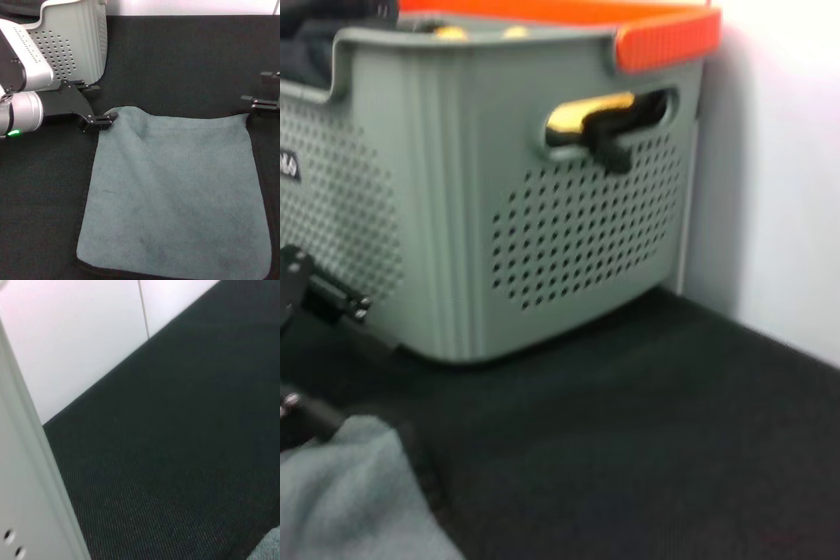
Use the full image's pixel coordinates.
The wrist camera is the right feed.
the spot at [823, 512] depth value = 0.34 metres
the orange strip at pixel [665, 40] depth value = 0.41 metres
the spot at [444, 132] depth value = 0.36 metres
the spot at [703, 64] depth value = 0.48 metres
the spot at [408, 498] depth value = 0.33 metres
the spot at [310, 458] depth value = 0.33 metres
